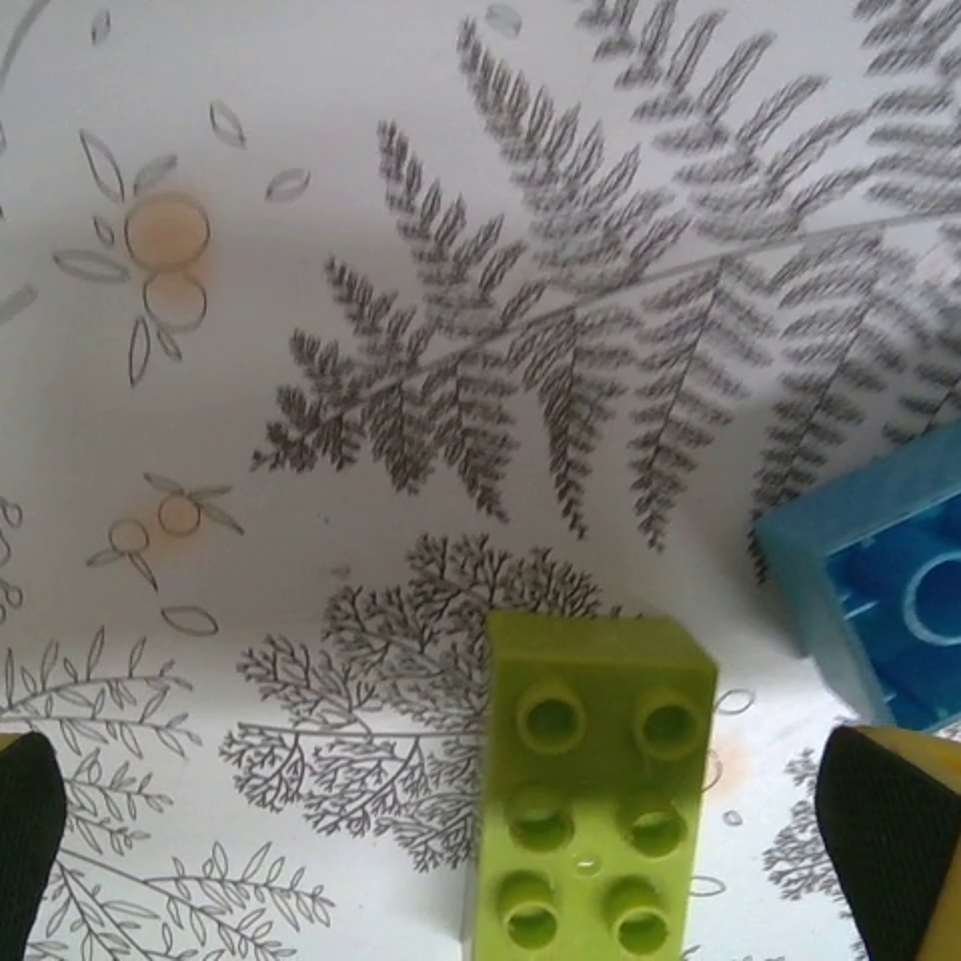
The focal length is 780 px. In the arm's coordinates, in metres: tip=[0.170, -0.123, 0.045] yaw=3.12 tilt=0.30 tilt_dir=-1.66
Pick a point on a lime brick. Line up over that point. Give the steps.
Lime brick: pixel (601, 699)
Where the gripper would land: (431, 658)
Offset right in the image ≈ 0.024 m
Offset up in the image ≈ 0.001 m
Image right, in the arm's axes = (cos(yaw), sin(yaw)) = (cos(3.12), sin(3.12)) = (-1.000, 0.022)
Image up, in the arm's axes = (-sin(yaw), cos(yaw)) = (-0.022, -1.000)
Move = offset right × image right + offset up × image up = 0.024 × (-1.000, 0.022) + 0.001 × (-0.022, -1.000) = (-0.024, 0.000) m
Target = tip + move = (0.170, -0.123) + (-0.024, 0.000) = (0.146, -0.123) m
Length of the move = √((-0.024)² + 0.000²) = 0.024 m
Lined up before the move (within 0.02 m)? 0.024 ≥ 0.02, so no
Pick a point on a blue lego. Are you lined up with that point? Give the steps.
Blue lego: pixel (911, 565)
Where the gripper would land: (431, 658)
Offset right in the image ≈ 0.064 m
Offset up in the image ≈ 0.020 m
Image right, in the arm's axes = (cos(yaw), sin(yaw)) = (cos(3.12), sin(3.12)) = (-1.000, 0.022)
Image up, in the arm's axes = (-sin(yaw), cos(yaw)) = (-0.022, -1.000)
Move = offset right × image right + offset up × image up = 0.064 × (-1.000, 0.022) + 0.020 × (-0.022, -1.000) = (-0.064, -0.019) m
Target = tip + move = (0.170, -0.123) + (-0.064, -0.019) = (0.106, -0.142) m
Length of the move = √((-0.064)² + (-0.019)²) = 0.067 m
Lined up (within 0.02 m)? 0.067 ≥ 0.02, so no
